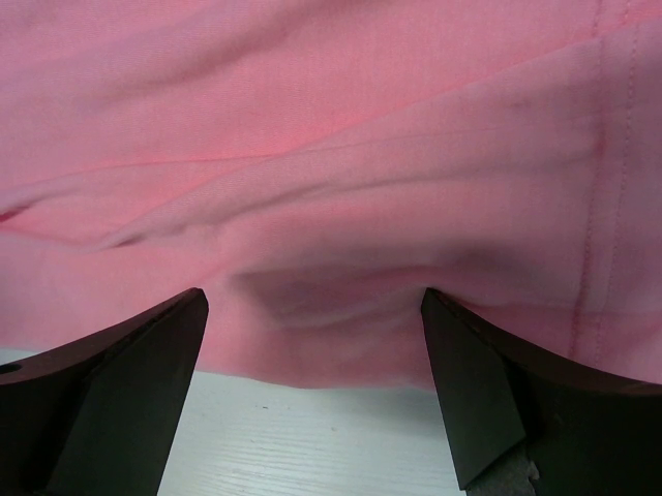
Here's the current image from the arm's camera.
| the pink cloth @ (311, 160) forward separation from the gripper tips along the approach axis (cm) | 3.1 |
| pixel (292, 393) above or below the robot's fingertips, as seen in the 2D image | below |
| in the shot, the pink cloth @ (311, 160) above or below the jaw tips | above |
